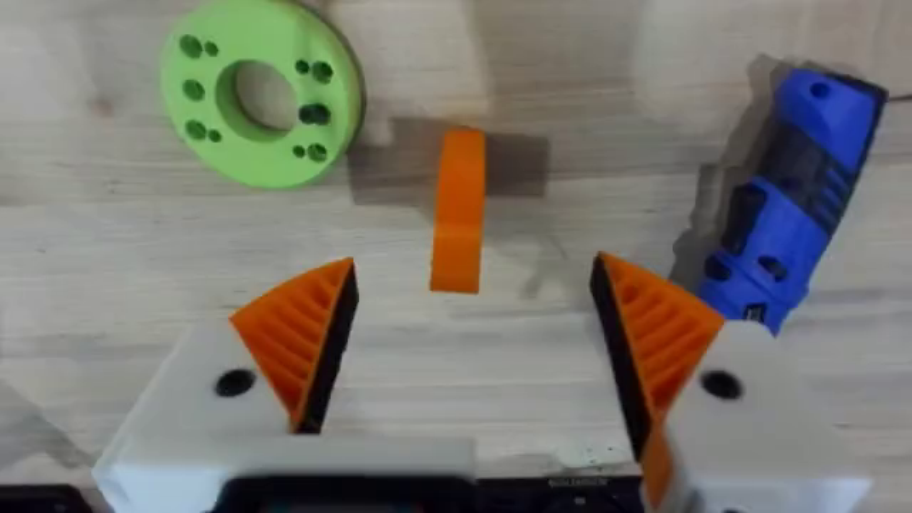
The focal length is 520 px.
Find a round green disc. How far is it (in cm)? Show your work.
Position in the image: (235, 33)
Edges: (164, 94), (362, 94)
Span in the image = 362 - 164 = 198 px
Actual span: about 9.0 cm
Distance from the camera = focal length * actual span / span in the image = 520 * 9.0 / 198 = 23.6 cm
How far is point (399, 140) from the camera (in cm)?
26.7
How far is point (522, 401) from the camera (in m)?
0.36
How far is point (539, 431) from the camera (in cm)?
37.0
